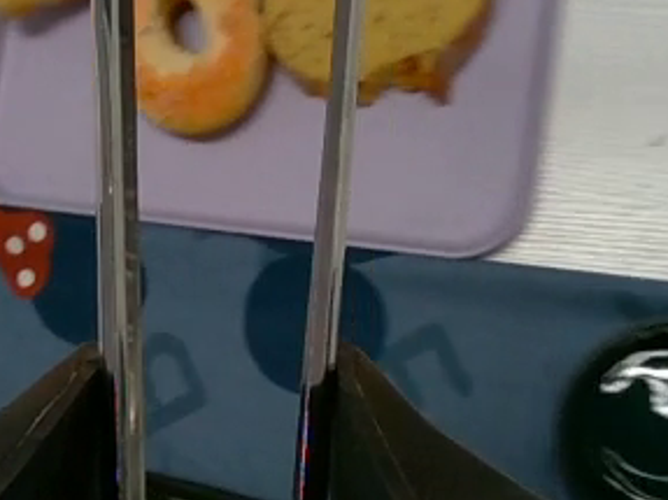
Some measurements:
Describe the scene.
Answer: A light purple tray holding bread-like food sits at the top of the view, next to a pale ridged surface. Below it is a dark blue surface with darker shapes, a red piece with white dots at the left, and a round black object with shiny highlights at the lower right. Two long gripper fingers reach up across the view.
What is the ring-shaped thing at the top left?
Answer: It looks like a bagel or a ring-shaped piece of bread.
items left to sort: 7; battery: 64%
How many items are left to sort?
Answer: 7 items
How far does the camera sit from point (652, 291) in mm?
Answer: 401 millimeters.
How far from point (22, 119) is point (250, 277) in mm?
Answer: 166 millimeters.
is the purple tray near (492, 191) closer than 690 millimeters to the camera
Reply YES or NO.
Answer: YES.
